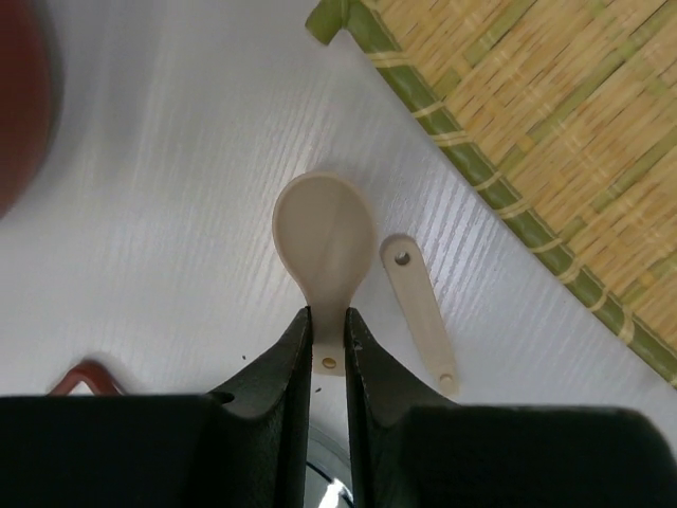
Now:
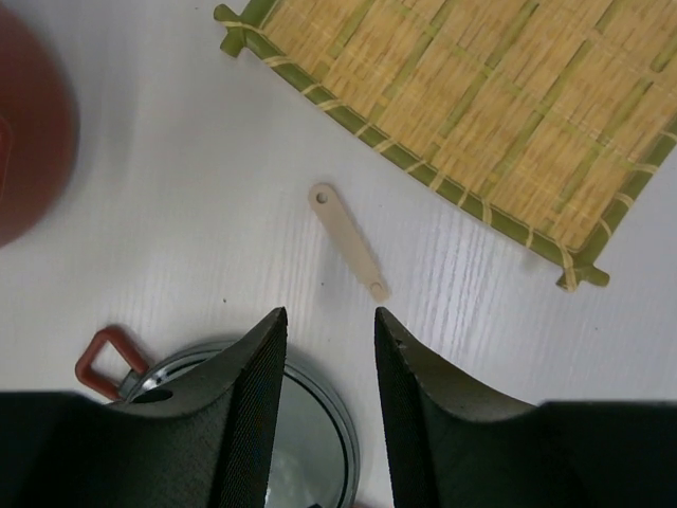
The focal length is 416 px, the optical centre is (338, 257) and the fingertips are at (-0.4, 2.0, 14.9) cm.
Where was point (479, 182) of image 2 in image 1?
[626, 282]
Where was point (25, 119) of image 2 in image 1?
out of view
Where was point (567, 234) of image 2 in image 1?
out of view
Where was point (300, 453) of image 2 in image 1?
out of view
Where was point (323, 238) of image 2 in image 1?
[391, 309]
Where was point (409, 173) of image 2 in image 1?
[536, 253]
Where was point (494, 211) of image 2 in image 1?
[637, 325]
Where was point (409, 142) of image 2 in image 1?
[546, 210]
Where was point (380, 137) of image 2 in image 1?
[509, 196]
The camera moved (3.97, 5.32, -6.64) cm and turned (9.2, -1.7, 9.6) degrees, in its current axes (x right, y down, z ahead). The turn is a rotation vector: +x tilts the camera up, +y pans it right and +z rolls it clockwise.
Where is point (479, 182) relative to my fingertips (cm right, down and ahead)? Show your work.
In image 1: (626, 282)
Lens distortion: small
Corrected for the turn = (626, 282) rotated by (-9.2, 1.7, -9.6) degrees = (655, 299)
Disparity in x = 655 − 479 = 176 px
Pixels from centre = 655 − 338 = 317 px
Depth = (focal length × move right − pixels from centre × move ahead) ÷ disparity = (416 × 3.97 − 317 × (-6.64)) ÷ 176 = (1651.52 − (-2104.88)) ÷ 176 = 3756.4 ÷ 176 = 21.3 cm
Right of the camera = (x − centre x) × depth ÷ focal length = (479 − 338) × 21.3 ÷ 416 = 7.2 cm
Down from the camera = (y − centre y) × depth ÷ focal length = (182 − 257) × 21.3 ÷ 416 = -3.8 cm
From the fingertips = (right, down, depth) − fingertips = (7.2, -3.8, 21.3) − (-0.4, 2.0, 14.9) = (7.6, -5.8, 6.4) cm
If I closed now, would that point be between the fingertips? no
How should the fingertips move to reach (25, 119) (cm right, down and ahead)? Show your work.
In image 1: out of view, so can't triangulate
Estimated depth ≈ 17.6 cm
Right of the camera ≈ -13.4 cm
Down from the camera ≈ -5.9 cm
From the fingertips = (right, down, depth) − fingertips = (-13.4, -5.9, 17.6) − (-0.4, 2.0, 14.9) = (-13.0, -7.9, 2.7) cm
If I closed now, would that point be between the fingertips? no
